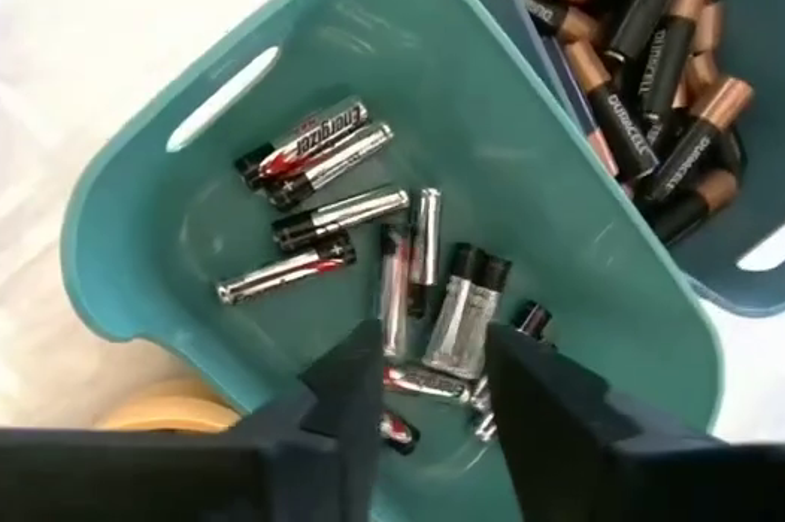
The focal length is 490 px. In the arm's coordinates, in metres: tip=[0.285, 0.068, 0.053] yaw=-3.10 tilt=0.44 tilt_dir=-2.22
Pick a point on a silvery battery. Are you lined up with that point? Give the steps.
Silvery battery: pixel (460, 313)
Where the gripper would land: (359, 313)
Offset right in the picture ≈ 0.030 m
Offset up in the picture ≈ 0.000 m
Picture right, in the arm's axes = (cos(yaw), sin(yaw)) = (cos(-3.10), sin(-3.10)) = (-0.999, -0.042)
Picture up, in the arm's axes = (-sin(yaw), cos(yaw)) = (0.042, -0.999)
Move = offset right · picture right + offset up · picture up = 0.030 · (-0.999, -0.042) + 0.000 · (0.042, -0.999) = (-0.030, -0.001) m
Target = tip + move = (0.285, 0.068) + (-0.030, -0.001) = (0.255, 0.067) m
Distance to move = √((-0.030)² + (-0.001)²) = 0.030 m
Lined up (within 0.02 m)? 0.030 ≥ 0.02, so no
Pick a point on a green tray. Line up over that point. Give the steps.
Green tray: pixel (164, 225)
Where the gripper would land: (359, 313)
Offset right in the picture ≈ -0.057 m
Offset up in the picture ≈ 0.027 m
Picture right, in the arm's axes = (cos(yaw), sin(yaw)) = (cos(-3.10), sin(-3.10)) = (-0.999, -0.042)
Picture up, in the arm's axes = (-sin(yaw), cos(yaw)) = (0.042, -0.999)
Move = offset right · picture right + offset up · picture up = -0.057 · (-0.999, -0.042) + 0.027 · (0.042, -0.999) = (0.058, -0.025) m
Target = tip + move = (0.285, 0.068) + (0.058, -0.025) = (0.343, 0.043) m
Distance to move = √(0.058² + (-0.025)²) = 0.063 m
Already lined up (within 0.02 m)? 0.063 ≥ 0.02, so no
